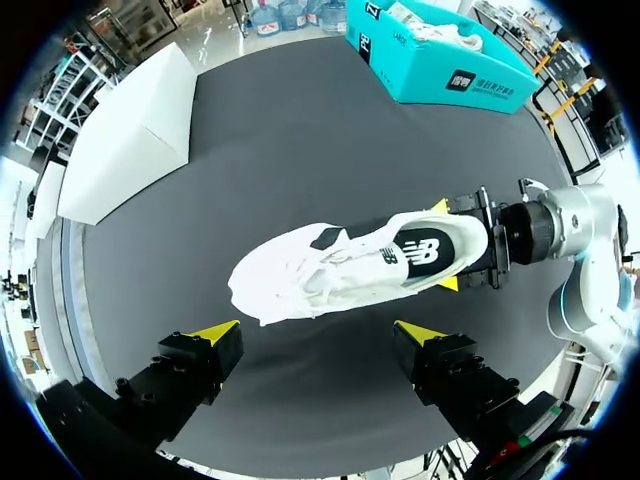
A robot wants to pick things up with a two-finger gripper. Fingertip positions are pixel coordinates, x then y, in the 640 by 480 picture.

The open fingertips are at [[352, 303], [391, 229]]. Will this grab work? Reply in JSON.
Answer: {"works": false, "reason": "too_narrow"}

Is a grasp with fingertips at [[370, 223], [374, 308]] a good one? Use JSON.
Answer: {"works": true}

